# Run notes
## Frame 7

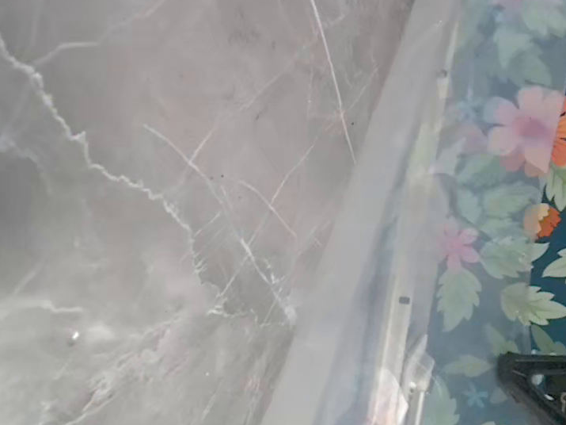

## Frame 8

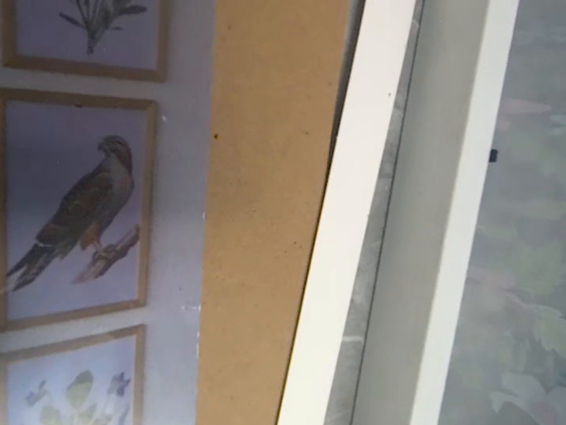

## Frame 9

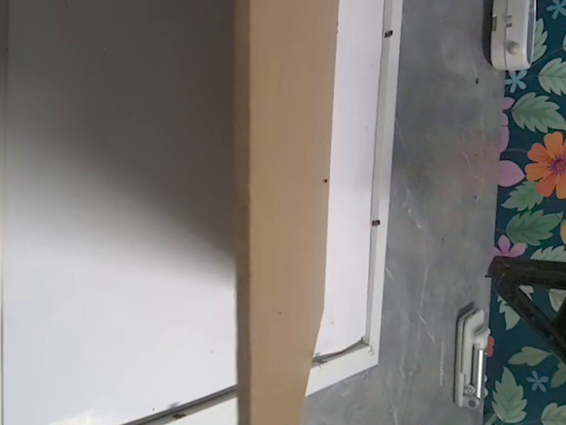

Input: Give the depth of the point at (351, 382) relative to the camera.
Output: about 46.3cm
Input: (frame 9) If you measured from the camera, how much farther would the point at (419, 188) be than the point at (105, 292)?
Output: about 29.2cm
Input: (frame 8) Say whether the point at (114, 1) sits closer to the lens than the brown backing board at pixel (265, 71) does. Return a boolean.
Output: true
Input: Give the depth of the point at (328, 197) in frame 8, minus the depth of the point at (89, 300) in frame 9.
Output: -7.9cm
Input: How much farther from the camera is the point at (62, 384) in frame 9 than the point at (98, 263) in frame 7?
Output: 10.2cm
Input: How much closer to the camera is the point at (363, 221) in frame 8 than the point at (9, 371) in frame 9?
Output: 3.6cm
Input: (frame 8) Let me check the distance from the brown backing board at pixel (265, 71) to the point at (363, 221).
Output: about 6.5cm
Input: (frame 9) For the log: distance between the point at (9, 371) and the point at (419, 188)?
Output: about 42.4cm
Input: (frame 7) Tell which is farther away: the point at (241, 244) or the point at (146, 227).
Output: the point at (241, 244)
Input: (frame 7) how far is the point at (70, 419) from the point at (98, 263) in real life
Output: about 4.1cm
